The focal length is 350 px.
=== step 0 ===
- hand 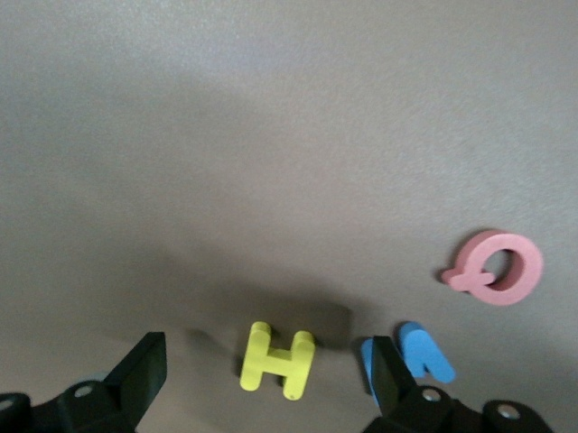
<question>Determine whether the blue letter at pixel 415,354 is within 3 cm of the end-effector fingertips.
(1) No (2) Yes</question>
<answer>1</answer>
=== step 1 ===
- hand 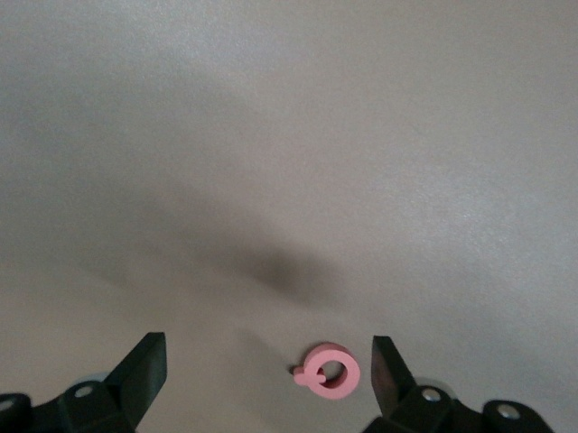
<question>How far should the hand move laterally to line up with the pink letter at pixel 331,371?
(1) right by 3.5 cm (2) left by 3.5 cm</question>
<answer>1</answer>
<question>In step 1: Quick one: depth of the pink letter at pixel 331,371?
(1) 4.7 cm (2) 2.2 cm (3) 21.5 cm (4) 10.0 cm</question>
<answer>3</answer>
